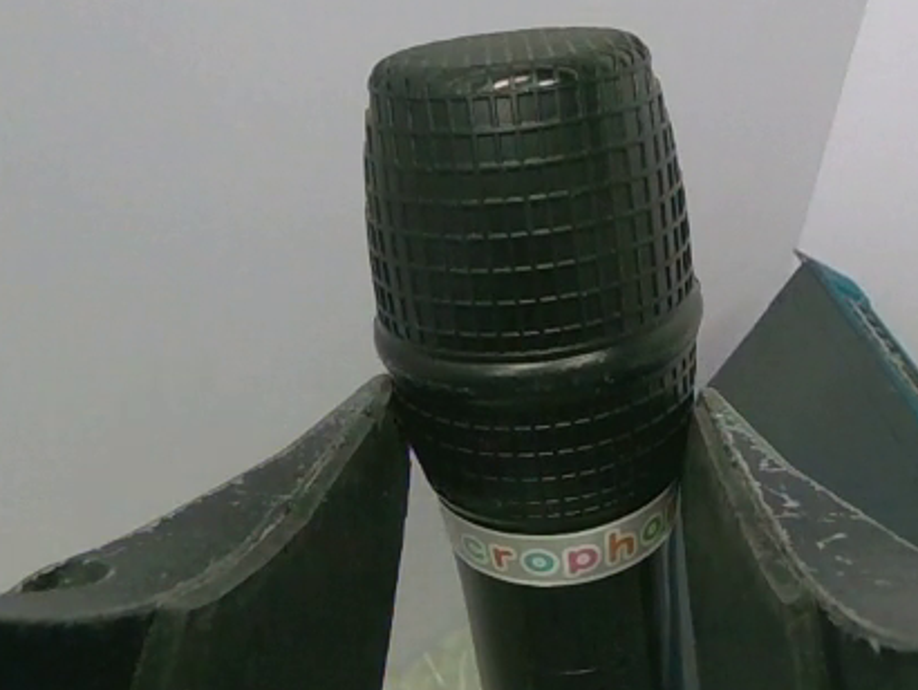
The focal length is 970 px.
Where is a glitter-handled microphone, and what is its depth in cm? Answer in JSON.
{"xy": [531, 240], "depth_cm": 11.4}
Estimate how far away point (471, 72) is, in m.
0.111
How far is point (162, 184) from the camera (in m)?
0.366
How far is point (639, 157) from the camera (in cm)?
11.8
